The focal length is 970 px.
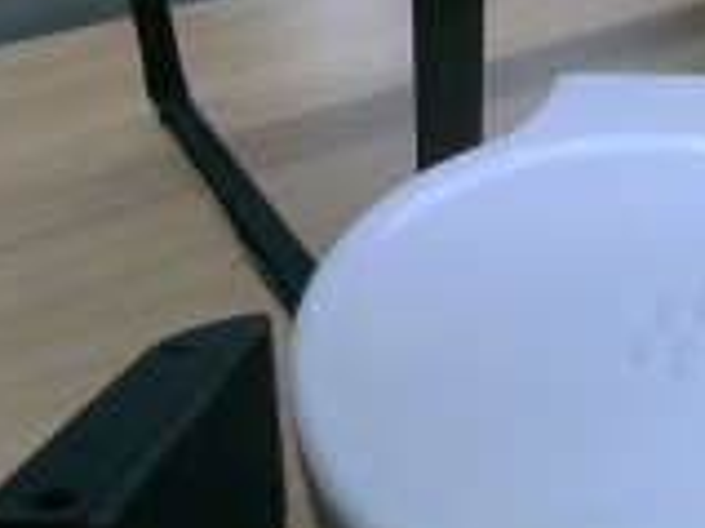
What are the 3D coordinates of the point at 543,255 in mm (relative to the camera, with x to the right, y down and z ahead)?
(16, -1, 79)

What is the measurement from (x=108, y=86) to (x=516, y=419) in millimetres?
404

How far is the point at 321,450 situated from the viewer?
0.066m

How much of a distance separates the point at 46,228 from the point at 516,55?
21.2cm

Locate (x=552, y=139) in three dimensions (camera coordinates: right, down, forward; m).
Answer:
(0.019, -0.012, 0.091)

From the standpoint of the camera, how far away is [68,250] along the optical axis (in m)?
0.354

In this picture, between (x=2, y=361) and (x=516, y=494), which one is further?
(x=2, y=361)

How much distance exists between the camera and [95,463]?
0.075m

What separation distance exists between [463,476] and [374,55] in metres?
0.402

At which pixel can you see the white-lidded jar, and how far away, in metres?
(689, 445), 0.062 metres

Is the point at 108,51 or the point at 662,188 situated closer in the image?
the point at 662,188

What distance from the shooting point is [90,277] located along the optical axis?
0.341 meters

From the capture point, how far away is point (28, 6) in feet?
6.601

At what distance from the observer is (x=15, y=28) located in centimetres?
193.8

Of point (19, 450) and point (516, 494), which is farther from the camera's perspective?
point (19, 450)

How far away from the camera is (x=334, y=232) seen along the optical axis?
1.141ft

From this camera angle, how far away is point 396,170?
1.240ft

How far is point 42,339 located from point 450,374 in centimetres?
27.0
